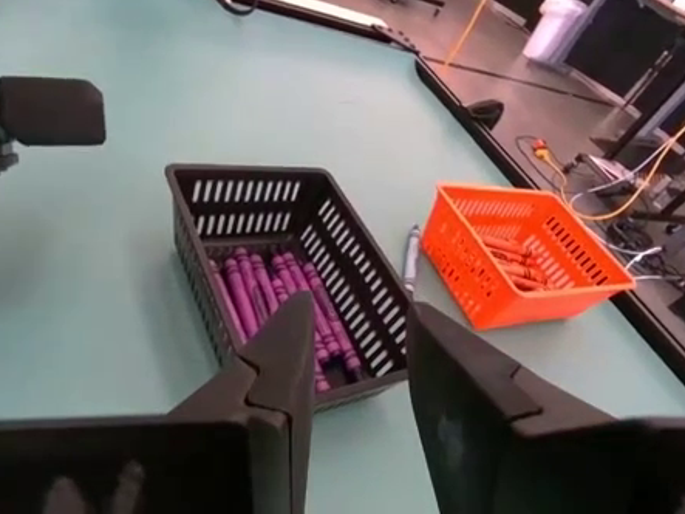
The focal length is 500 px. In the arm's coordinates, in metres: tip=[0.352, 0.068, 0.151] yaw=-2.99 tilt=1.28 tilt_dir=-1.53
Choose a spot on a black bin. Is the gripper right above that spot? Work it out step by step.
Black bin: pixel (283, 274)
Where the gripper would land: below the picture
Error right in the picture ~ 0.014 m
Error up in the picture ~ 0.157 m
Picture right, in the arm's axes = (cos(yaw), sin(yaw)) = (cos(-2.99), sin(-2.99)) = (-0.989, -0.151)
Picture up, in the arm's axes = (-sin(yaw), cos(yaw)) = (0.151, -0.989)
Move = error right * picture right + error up * picture up = 0.014 * (-0.989, -0.151) + 0.157 * (0.151, -0.989) = (0.010, -0.157) m
Target = tip + move = (0.352, 0.068) + (0.010, -0.157) = (0.362, -0.089) m
Length of the move = sqrt(0.010**2 + (-0.157)**2) = 0.157 m
Lined up (within 0.02 m)? 0.157 >= 0.02, so no
